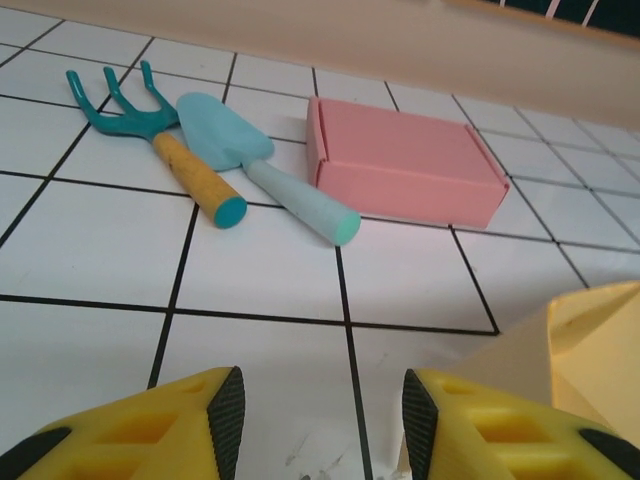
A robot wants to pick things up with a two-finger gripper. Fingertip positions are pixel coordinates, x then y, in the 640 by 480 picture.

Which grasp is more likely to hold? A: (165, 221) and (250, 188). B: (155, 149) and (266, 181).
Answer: A

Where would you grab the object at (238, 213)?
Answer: [[137, 168], [256, 200]]

